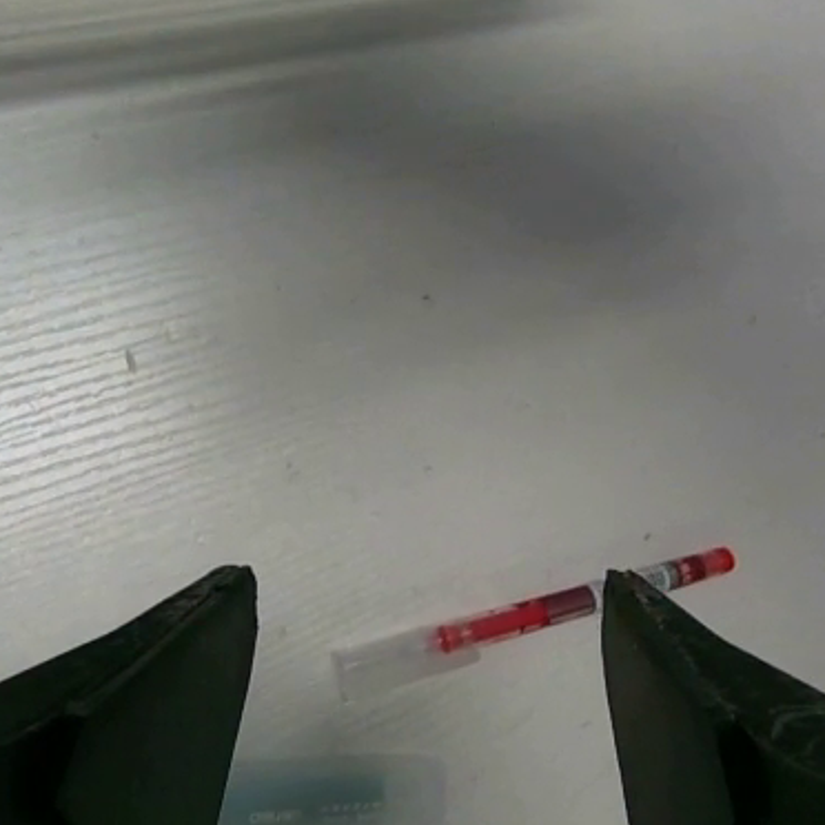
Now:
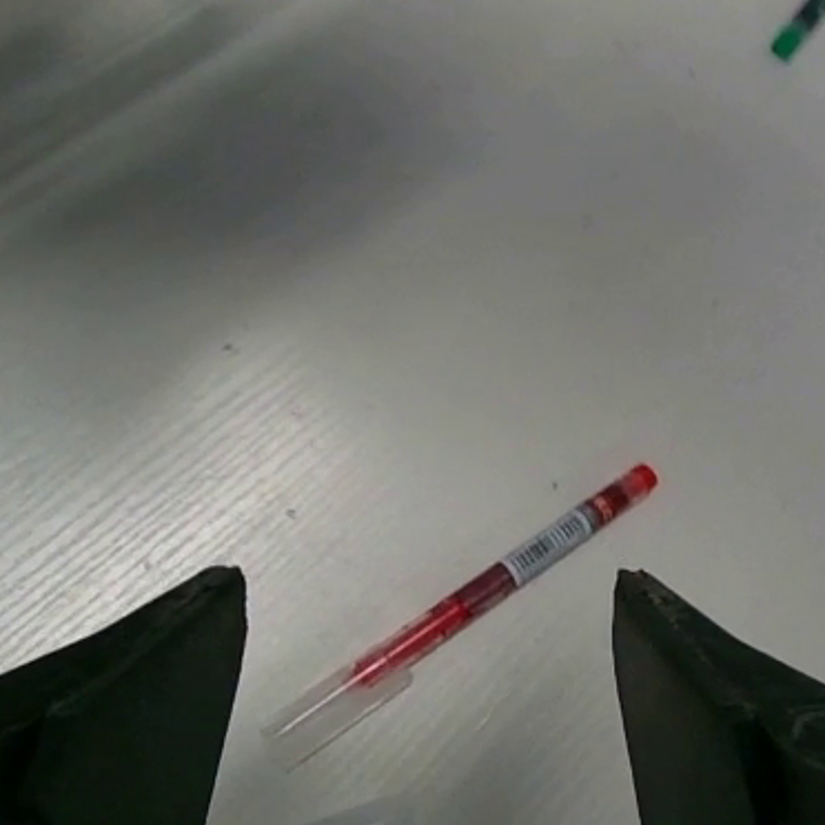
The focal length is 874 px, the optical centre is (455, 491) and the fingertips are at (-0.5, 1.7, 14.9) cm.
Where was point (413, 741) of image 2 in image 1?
[460, 714]
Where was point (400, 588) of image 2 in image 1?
[494, 575]
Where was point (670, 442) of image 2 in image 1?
[750, 539]
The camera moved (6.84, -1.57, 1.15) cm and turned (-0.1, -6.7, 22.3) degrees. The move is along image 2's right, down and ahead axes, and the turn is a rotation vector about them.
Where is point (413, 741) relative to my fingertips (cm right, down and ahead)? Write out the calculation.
In image 1: (460, 714)
Lens distortion: small
Without the rotation = (460, 714) rotated by (0.1, 6.7, -22.3) degrees = (646, 677)
Disparity in x = 646 - 413 = 233 px
Pixels from centre = 646 - 455 = 191 px
Depth = (focal length * move right - pixels from centre * move ahead) / disparity = (874 * 6.84 - 191 * 1.15) / 233 = (5978.16 - 219.65) / 233 = 5758.51 / 233 = 24.7 cm
Right of the camera = (x - centre x) * depth / focal length = (413 - 455) * 24.7 / 874 = -1.2 cm
Down from the camera = (y - centre y) * depth / focal length = (741 - 491) * 24.7 / 874 = 7.1 cm
From the fingertips = (right, down, depth) - fingertips = (-1.2, 7.1, 24.7) - (-0.5, 1.7, 14.9) = (-0.7, 5.4, 9.8) cm
Between the fingers? no
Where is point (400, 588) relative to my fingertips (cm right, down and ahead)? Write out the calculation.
In image 1: (494, 575)
Lens distortion: small
Without the rotation = (494, 575) rotated by (0.1, 6.7, -22.3) degrees = (624, 533)
Disparity in x = 624 - 400 = 224 px
Pixels from centre = 624 - 455 = 169 px
Depth = (focal length * move right - pixels from centre * move ahead) / disparity = (874 * 6.84 - 169 * 1.15) / 224 = (5978.16 - 194.35) / 224 = 5783.81 / 224 = 25.8 cm
Right of the camera = (x - centre x) * depth / focal length = (400 - 455) * 25.8 / 874 = -1.6 cm
Down from the camera = (y - centre y) * depth / focal length = (588 - 491) * 25.8 / 874 = 2.9 cm
From the fingertips = (right, down, depth) - fingertips = (-1.6, 2.9, 25.8) - (-0.5, 1.7, 14.9) = (-1.1, 1.2, 10.9) cm
Between the fingers? no
